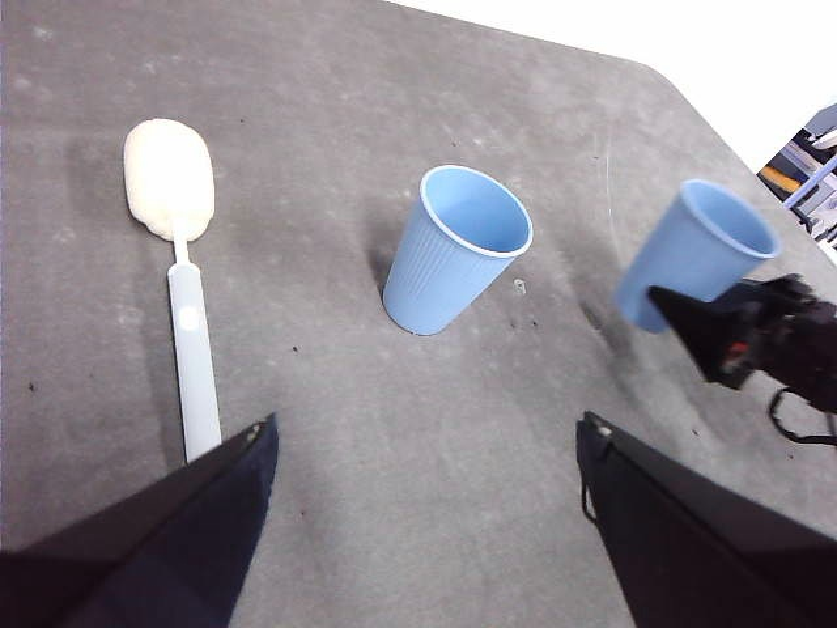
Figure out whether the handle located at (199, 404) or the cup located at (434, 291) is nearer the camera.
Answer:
the handle
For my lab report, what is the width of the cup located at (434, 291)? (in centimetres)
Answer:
roughly 7.1 cm
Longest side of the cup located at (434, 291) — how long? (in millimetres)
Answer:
roughly 120 mm
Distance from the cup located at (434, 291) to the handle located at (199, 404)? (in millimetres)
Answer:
roughly 165 mm
